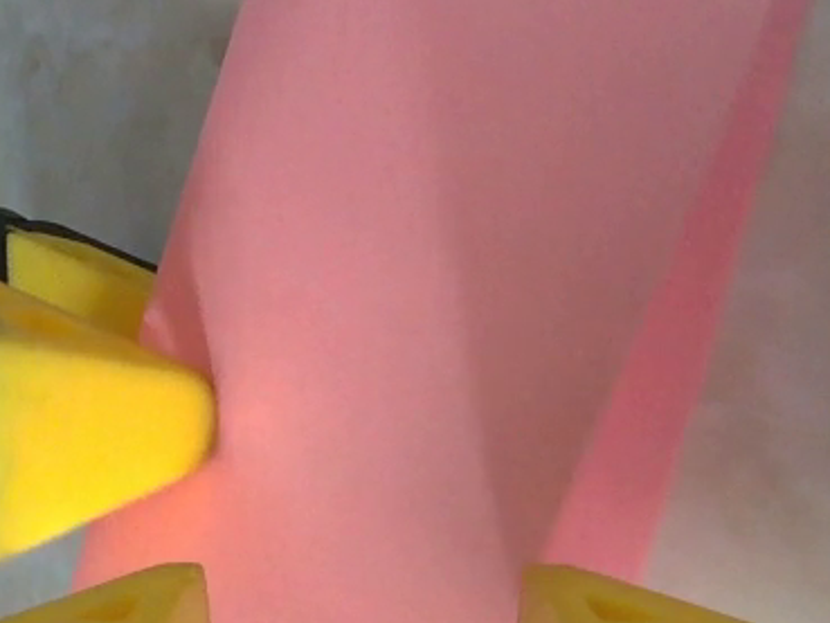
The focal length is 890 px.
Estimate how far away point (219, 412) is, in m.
0.148
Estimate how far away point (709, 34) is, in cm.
11.6
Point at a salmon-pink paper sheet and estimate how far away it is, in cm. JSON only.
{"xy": [486, 136], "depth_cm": 12.2}
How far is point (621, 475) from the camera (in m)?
0.128
